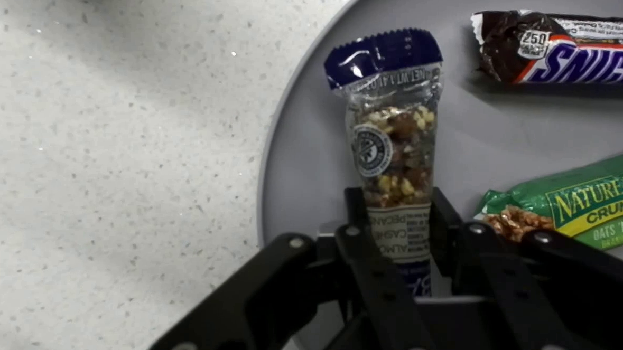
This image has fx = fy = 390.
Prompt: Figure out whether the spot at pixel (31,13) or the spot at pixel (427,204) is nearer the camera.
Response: The spot at pixel (427,204).

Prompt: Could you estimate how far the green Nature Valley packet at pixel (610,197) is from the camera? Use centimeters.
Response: Around 17.1 cm.

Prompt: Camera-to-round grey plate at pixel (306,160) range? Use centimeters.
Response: Around 18.9 cm.

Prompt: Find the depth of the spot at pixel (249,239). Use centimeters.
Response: Around 20.3 cm.

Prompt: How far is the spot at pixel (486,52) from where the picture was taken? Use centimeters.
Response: Around 17.0 cm.

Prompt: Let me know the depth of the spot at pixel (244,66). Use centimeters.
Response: Around 18.8 cm.

